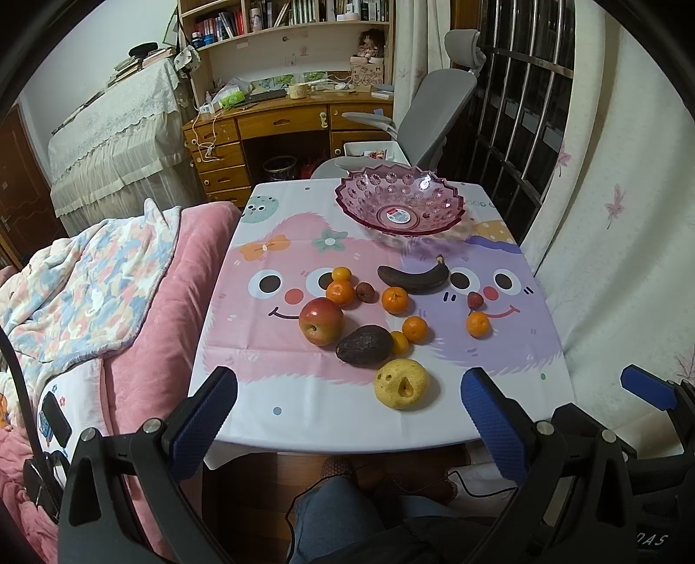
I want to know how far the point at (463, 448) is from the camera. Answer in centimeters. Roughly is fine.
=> 85 centimeters.
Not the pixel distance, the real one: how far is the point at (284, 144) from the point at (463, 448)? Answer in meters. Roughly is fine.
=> 2.02 meters.
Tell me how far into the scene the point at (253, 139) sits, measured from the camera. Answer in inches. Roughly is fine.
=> 53 inches.
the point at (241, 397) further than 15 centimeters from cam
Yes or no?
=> Yes.
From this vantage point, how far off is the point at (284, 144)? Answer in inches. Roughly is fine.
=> 64 inches.
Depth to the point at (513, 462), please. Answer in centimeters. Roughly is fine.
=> 6 centimeters.
